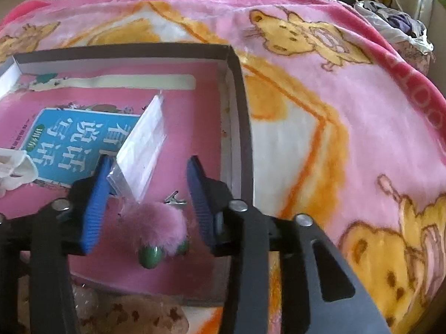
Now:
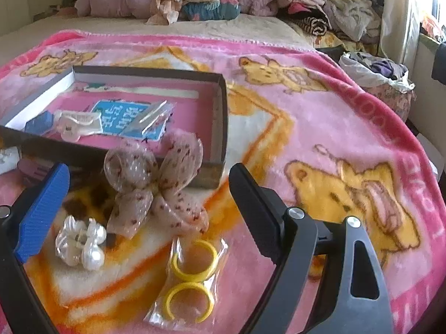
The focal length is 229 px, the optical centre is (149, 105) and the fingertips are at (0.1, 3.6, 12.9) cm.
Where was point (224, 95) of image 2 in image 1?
[239, 84]
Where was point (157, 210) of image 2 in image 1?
out of view
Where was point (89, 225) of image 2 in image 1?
out of view
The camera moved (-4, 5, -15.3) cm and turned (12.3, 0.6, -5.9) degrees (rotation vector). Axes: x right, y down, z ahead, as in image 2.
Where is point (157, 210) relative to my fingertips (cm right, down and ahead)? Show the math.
Match in image 1: out of view, so can't triangulate
Estimated depth ~ 18.2 cm
Right of the camera ~ 0.7 cm
Down from the camera ~ 9.1 cm
Offset = (right, down, depth) - fingertips = (0.7, 9.1, 18.2) - (0.1, 3.6, 12.9) = (0.6, 5.5, 5.3) cm
Between the fingers? no
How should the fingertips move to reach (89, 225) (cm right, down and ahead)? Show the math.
Match in image 1: out of view, so can't triangulate
Estimated depth ~ 16.0 cm
Right of the camera ~ -4.7 cm
Down from the camera ~ 9.6 cm
Offset = (right, down, depth) - fingertips = (-4.7, 9.6, 16.0) - (0.1, 3.6, 12.9) = (-4.8, 6.0, 3.1) cm
Between the fingers? no
